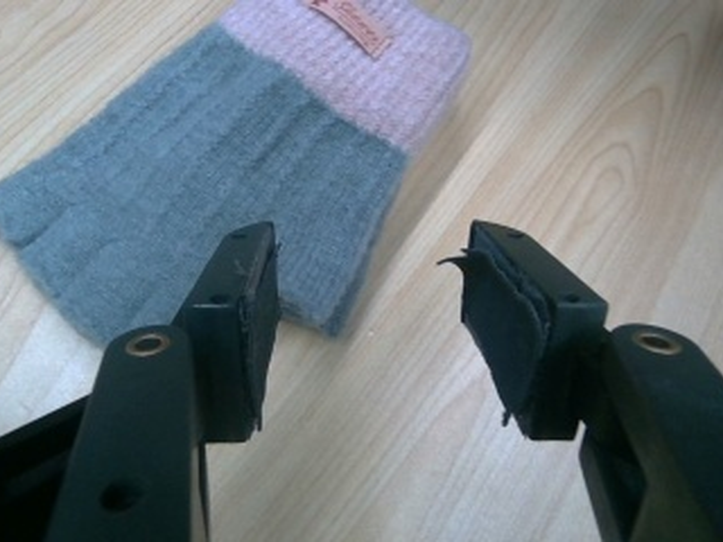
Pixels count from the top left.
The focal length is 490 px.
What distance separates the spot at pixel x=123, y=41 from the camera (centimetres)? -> Around 19.9 centimetres.
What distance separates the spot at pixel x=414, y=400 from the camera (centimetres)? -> Around 15.8 centimetres.
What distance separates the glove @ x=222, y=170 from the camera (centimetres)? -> Around 16.0 centimetres.
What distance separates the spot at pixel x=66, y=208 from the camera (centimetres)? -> Around 16.0 centimetres.
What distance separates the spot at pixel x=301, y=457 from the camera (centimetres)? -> Around 14.8 centimetres.
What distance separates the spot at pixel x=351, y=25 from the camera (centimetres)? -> Around 16.3 centimetres.
